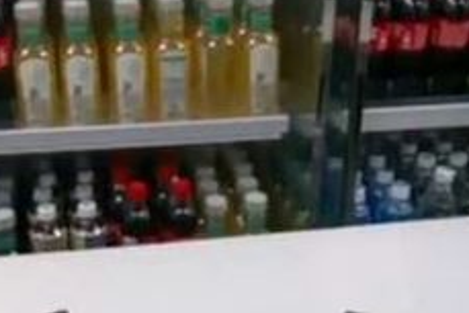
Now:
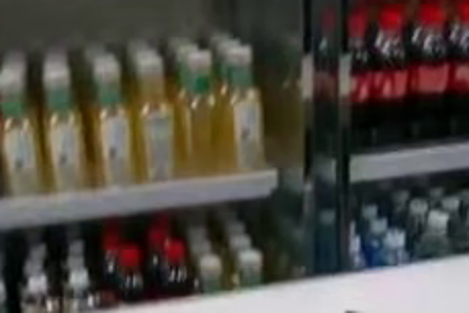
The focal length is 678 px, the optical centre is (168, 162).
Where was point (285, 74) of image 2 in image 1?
[306, 19]
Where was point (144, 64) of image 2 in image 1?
[164, 0]
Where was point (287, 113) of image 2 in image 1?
[305, 58]
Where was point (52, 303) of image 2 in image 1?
[59, 232]
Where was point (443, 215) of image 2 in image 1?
[450, 171]
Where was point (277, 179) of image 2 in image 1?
[288, 123]
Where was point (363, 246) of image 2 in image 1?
[368, 196]
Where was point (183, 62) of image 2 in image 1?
[203, 1]
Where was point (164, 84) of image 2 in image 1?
[183, 22]
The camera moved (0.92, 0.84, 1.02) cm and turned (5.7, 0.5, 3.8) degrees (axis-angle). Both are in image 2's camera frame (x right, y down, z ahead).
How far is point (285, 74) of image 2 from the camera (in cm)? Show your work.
Match in image 1: (306, 19)
Lens distortion: small
Without the rotation = (306, 19) rotated by (-5.7, -0.5, -3.8) degrees = (290, 80)
Parallax in y = 80 - 74 = 6 px, too small to triangulate
Estimated depth ≈ 102.1 cm
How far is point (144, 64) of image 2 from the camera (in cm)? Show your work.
Match in image 1: (164, 0)
Lens distortion: small
Without the rotation = (164, 0) rotated by (-5.7, -0.5, -3.8) degrees = (150, 71)
Parallax in y = 71 - 64 = 7 px, too small to triangulate
Estimated depth ≈ 104.9 cm
